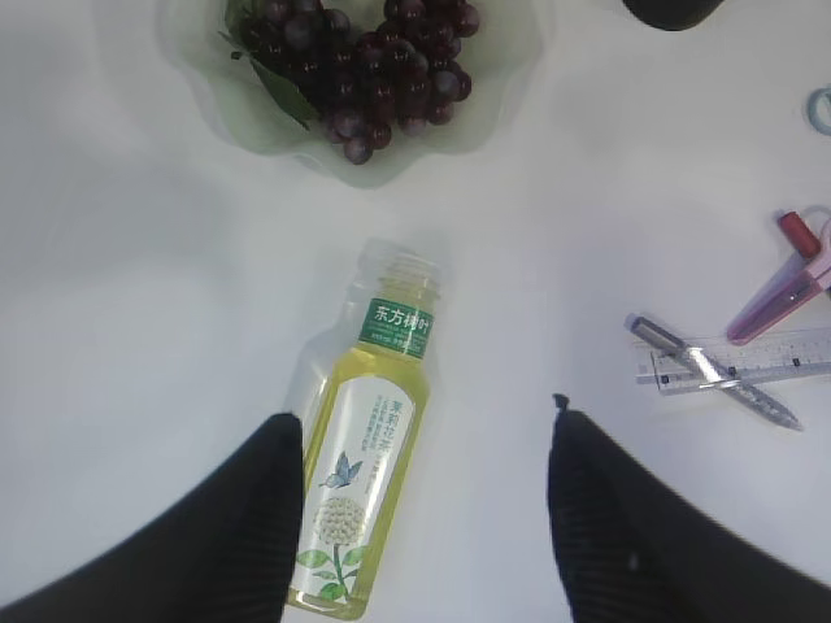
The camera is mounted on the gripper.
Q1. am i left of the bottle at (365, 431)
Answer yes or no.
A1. No

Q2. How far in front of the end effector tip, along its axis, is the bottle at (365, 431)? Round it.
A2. 0.20 metres.

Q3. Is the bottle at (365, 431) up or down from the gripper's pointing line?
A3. Down.

